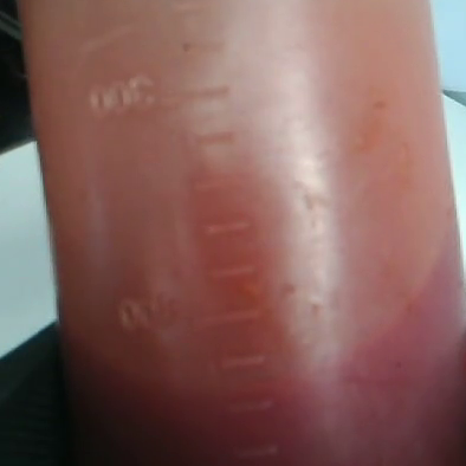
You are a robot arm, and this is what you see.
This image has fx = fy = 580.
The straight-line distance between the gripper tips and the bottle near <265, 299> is 0.053 m.
